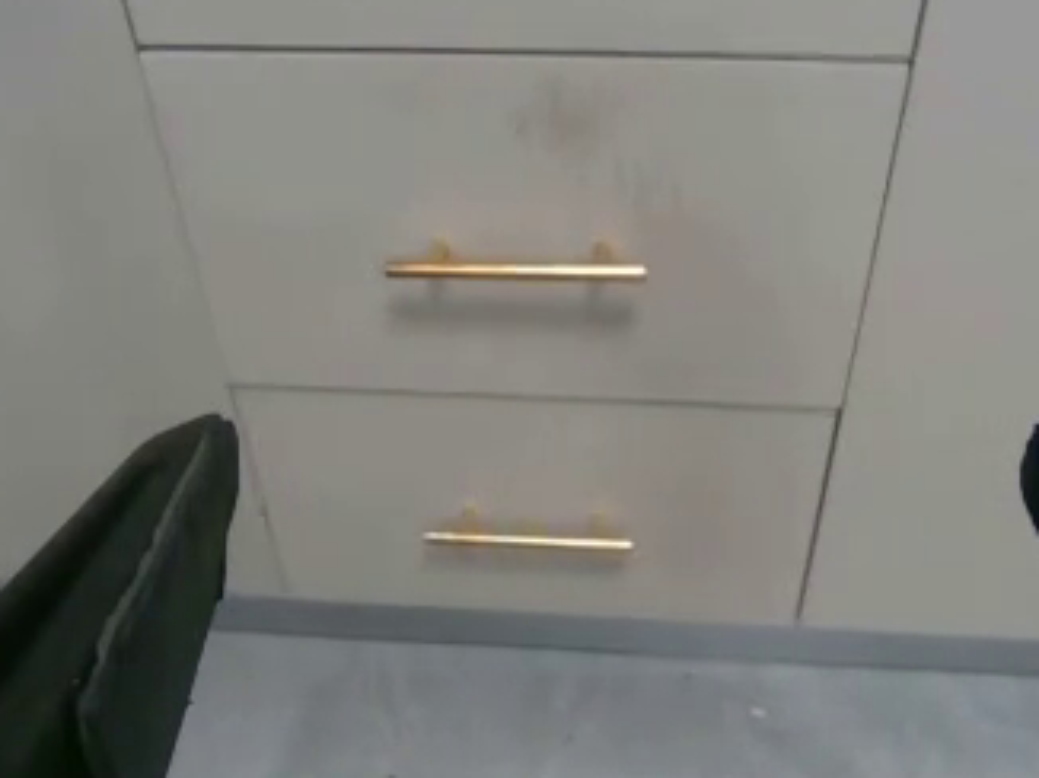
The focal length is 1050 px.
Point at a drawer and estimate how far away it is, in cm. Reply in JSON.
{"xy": [358, 157], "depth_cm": 57.4}
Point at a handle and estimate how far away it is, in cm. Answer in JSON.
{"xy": [409, 269], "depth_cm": 59.4}
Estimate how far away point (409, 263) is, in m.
0.617
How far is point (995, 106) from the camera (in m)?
0.532
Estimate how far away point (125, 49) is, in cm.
53.9
